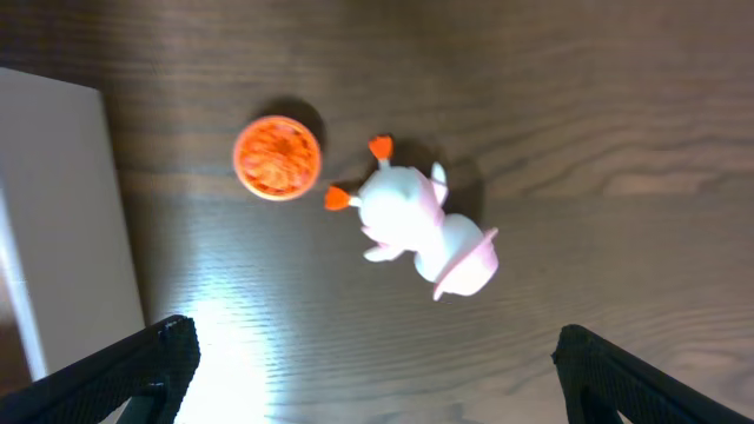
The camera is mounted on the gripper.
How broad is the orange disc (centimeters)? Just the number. 5.2
